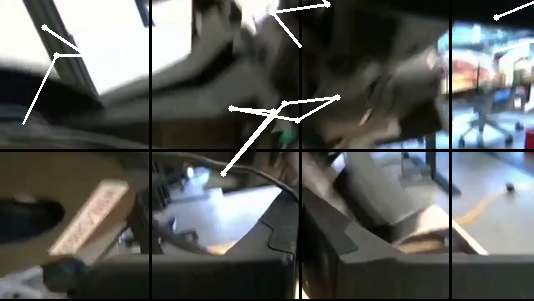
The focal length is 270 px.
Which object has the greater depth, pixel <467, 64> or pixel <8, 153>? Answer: pixel <467, 64>
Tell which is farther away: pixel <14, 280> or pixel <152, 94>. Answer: pixel <14, 280>
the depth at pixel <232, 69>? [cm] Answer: 10.7
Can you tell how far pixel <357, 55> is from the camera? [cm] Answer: 10.9
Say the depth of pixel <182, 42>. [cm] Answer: 285.5
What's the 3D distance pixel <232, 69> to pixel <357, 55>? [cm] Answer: 5.1
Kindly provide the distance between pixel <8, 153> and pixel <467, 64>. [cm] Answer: 254.1
